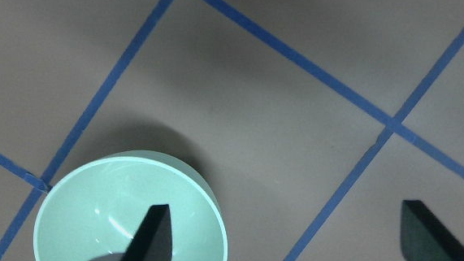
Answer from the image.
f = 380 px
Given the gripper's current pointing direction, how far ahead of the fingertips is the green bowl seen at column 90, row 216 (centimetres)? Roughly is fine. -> 16
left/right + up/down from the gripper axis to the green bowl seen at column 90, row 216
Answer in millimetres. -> left by 158 and down by 86
